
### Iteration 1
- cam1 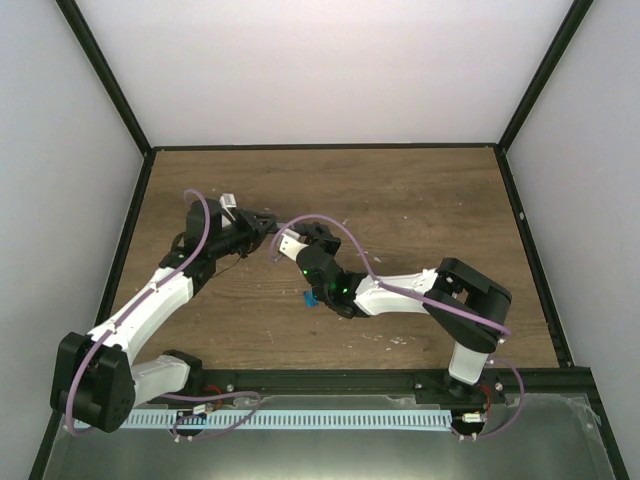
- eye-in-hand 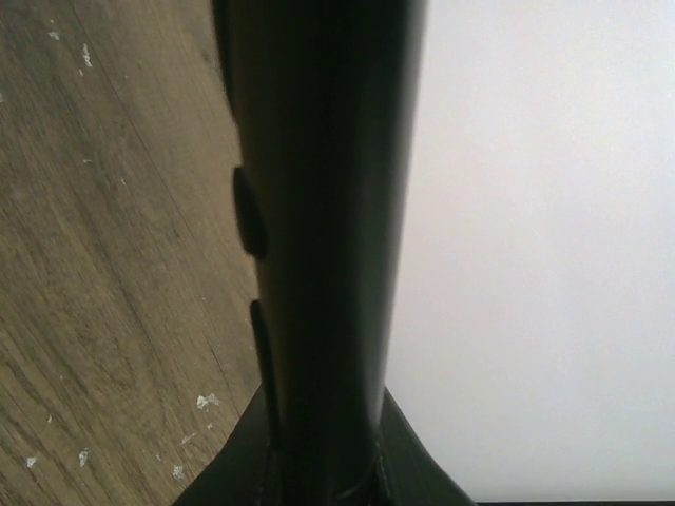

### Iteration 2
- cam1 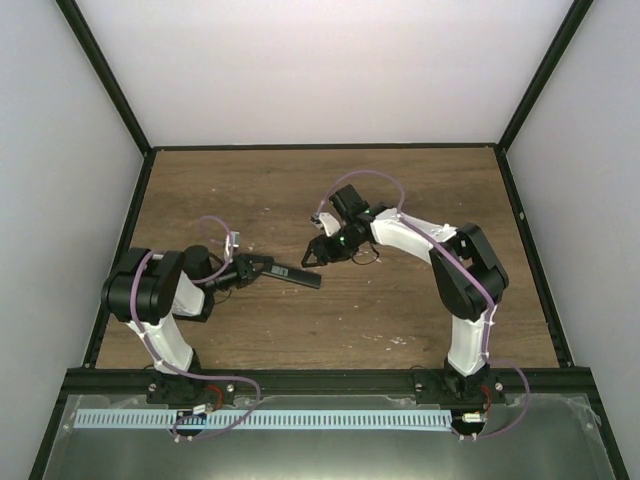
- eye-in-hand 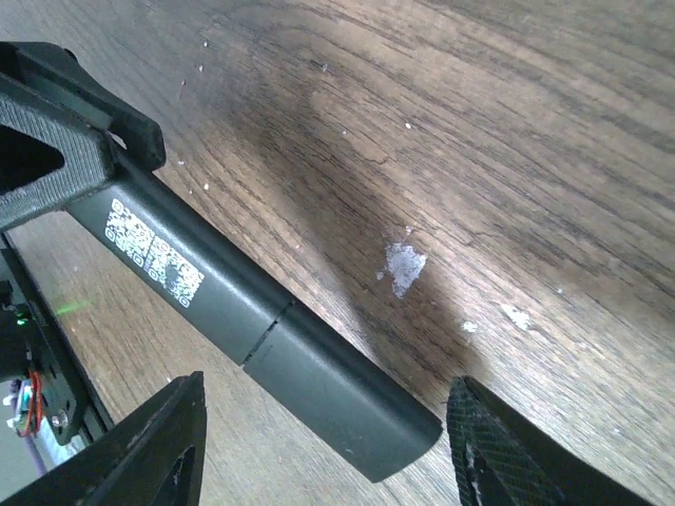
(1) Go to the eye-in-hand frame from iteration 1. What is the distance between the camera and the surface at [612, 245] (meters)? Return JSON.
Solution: {"result_m": 0.479}
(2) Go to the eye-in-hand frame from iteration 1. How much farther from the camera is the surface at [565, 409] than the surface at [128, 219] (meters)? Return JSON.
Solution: {"result_m": 0.327}
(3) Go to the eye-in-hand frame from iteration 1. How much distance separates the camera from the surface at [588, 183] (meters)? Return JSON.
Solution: {"result_m": 0.460}
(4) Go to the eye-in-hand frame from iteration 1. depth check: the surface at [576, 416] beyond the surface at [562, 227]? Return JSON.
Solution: {"result": true}
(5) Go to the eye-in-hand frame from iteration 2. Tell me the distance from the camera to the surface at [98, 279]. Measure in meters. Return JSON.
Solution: {"result_m": 0.306}
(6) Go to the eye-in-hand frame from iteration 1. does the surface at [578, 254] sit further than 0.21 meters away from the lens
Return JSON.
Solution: {"result": true}
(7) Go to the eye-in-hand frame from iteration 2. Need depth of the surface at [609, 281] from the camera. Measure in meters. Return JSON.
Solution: {"result_m": 0.118}
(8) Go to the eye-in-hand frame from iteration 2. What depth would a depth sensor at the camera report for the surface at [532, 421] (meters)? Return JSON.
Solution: {"result_m": 0.134}
